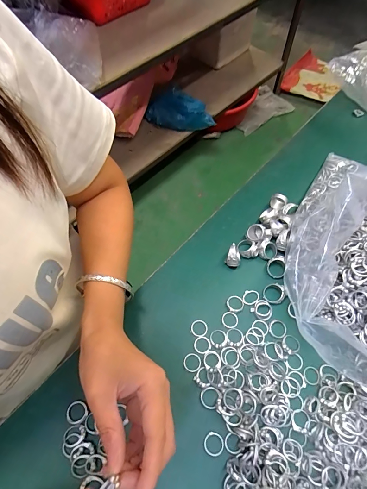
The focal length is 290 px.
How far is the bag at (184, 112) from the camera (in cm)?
120.9
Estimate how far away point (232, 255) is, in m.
0.381
